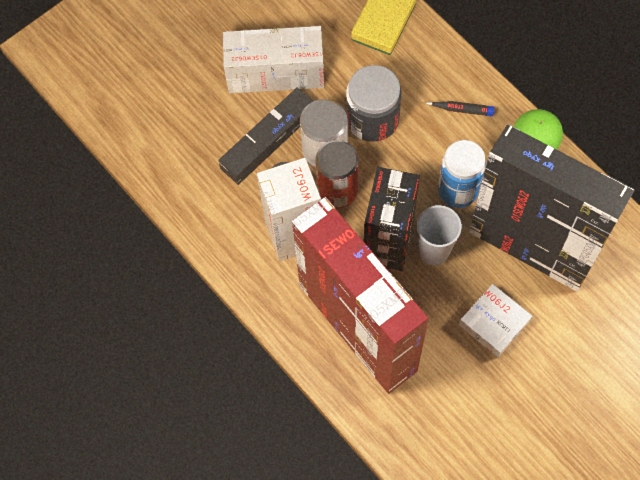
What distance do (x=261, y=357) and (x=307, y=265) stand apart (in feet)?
3.584

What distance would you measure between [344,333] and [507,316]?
0.822 ft

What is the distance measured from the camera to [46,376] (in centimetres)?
279.4

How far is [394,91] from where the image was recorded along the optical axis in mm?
1888

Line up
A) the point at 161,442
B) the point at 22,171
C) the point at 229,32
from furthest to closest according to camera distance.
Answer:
the point at 22,171 > the point at 161,442 > the point at 229,32

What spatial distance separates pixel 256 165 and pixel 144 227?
1.019m

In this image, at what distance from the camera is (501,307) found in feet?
6.055

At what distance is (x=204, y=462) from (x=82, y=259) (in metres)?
0.579

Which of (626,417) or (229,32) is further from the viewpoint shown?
(229,32)

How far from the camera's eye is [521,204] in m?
1.725

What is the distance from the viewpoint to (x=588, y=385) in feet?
5.998

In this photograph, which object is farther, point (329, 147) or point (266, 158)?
point (266, 158)

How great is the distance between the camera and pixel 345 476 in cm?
269.7

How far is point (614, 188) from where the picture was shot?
1.618 meters

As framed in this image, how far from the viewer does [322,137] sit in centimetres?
186.5

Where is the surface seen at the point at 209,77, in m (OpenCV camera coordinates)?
(-0.186, -0.274, 2.032)

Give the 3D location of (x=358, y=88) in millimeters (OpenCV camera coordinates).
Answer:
(60, -237, 1891)
